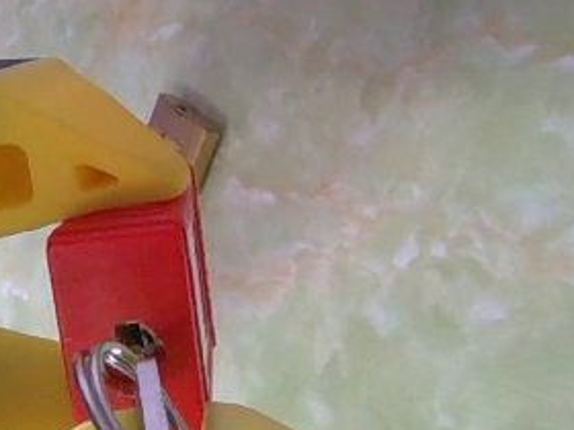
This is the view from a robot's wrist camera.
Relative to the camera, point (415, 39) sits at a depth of 32.2 cm.
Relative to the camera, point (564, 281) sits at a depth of 27.8 cm.
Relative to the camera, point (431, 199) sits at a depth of 31.4 cm.
